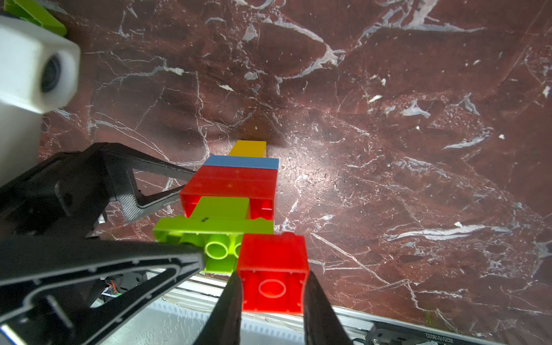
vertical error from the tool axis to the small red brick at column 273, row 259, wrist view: 1.4 cm up.
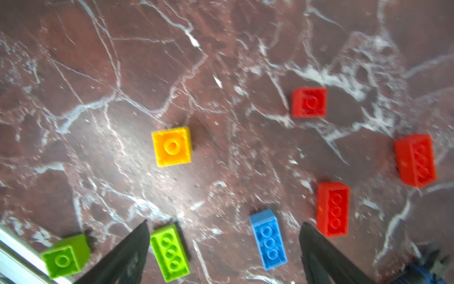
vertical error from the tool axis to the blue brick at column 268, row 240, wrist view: 11.6 cm down.
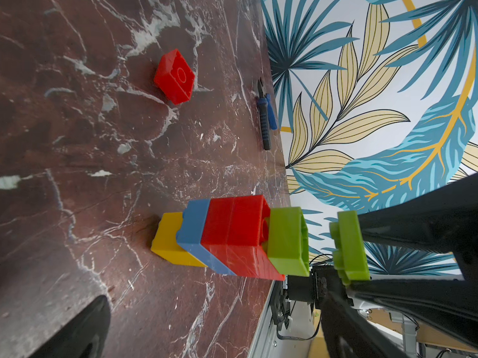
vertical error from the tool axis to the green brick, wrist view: 0.9 cm up.
